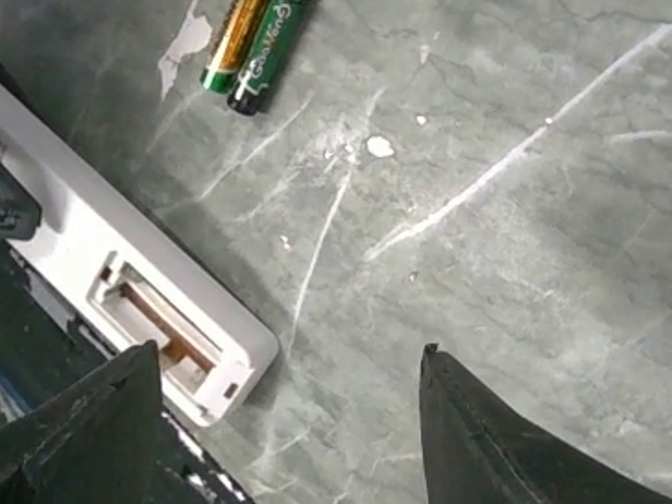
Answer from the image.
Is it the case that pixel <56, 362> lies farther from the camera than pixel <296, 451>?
Yes.
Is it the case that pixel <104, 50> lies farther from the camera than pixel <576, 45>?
Yes.
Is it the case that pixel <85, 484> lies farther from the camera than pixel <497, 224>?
No.
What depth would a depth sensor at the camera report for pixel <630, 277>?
19.2cm.
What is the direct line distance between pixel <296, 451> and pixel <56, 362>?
12.9cm.
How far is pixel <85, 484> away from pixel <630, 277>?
13.9cm.
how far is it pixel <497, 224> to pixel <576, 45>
4.8cm.
